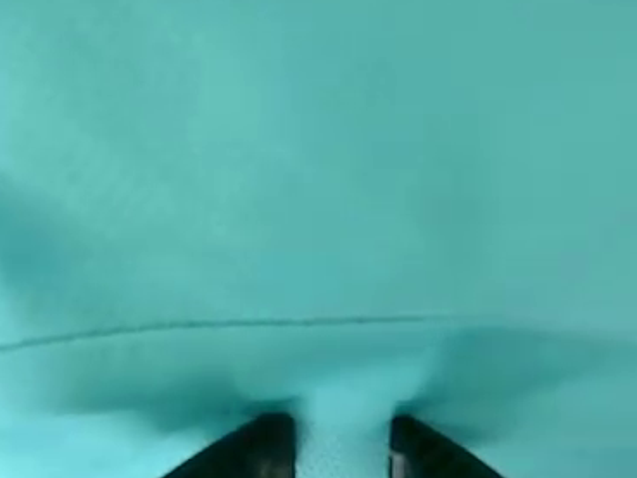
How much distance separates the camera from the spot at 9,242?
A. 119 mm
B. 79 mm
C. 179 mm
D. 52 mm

A

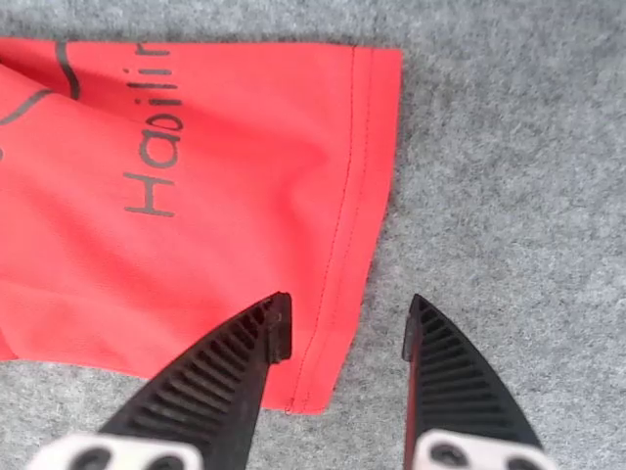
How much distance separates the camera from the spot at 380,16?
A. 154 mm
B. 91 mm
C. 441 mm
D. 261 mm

A

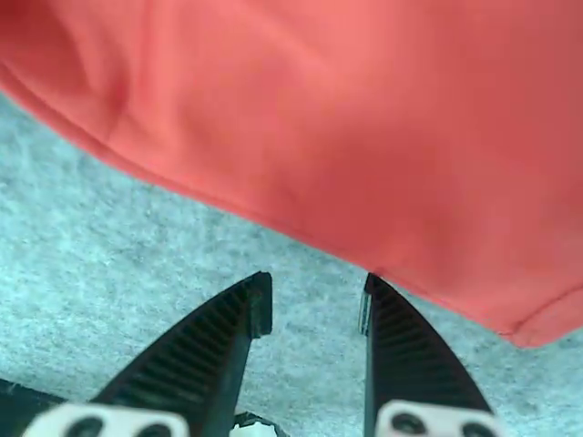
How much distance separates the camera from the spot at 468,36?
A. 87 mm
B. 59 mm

A

